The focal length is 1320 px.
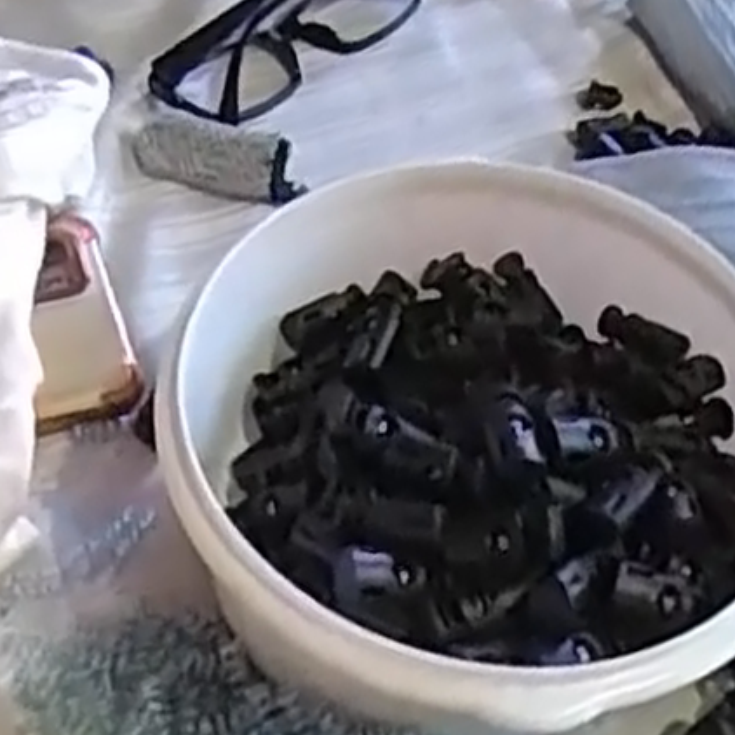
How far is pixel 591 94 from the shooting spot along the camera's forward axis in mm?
523

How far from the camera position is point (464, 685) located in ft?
0.925

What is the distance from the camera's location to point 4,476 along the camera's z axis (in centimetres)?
36.3

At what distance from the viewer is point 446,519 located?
32.2cm

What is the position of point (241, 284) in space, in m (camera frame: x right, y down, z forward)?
(-0.034, -0.023, 0.359)

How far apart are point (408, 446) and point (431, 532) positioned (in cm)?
2.6

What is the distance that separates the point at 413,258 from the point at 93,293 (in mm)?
107

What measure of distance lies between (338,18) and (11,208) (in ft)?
0.661

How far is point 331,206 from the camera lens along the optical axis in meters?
0.369

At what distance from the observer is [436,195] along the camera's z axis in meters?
0.382

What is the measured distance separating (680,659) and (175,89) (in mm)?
306

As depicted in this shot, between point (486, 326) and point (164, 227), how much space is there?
14.6 cm

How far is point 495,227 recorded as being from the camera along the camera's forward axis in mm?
396

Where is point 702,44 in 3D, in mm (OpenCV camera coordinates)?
(133, -128, 511)

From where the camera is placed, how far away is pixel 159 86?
1.645 ft

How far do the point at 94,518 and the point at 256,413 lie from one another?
0.056 m

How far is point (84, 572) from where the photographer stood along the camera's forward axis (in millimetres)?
382

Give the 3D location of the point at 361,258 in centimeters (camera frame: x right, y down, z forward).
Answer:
(-0.2, -3.2, 39.0)
